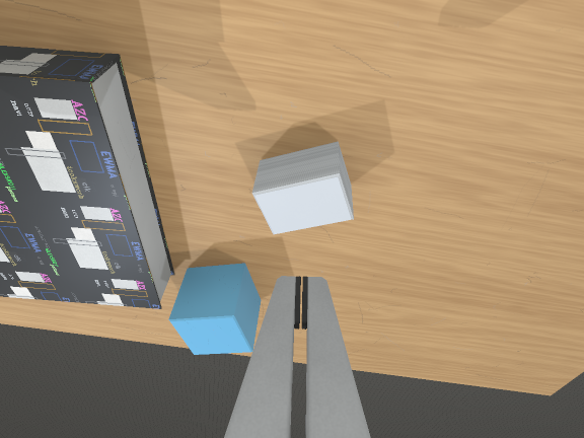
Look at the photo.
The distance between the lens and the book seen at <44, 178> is 184mm.
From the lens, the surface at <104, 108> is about 165mm away.
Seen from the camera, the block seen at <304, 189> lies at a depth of 176mm.
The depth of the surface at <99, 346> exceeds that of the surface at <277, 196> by 2080mm.
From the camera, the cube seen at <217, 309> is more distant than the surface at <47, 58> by 75mm.
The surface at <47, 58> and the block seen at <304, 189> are 124mm apart.
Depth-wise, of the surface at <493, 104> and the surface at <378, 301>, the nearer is the surface at <493, 104>.
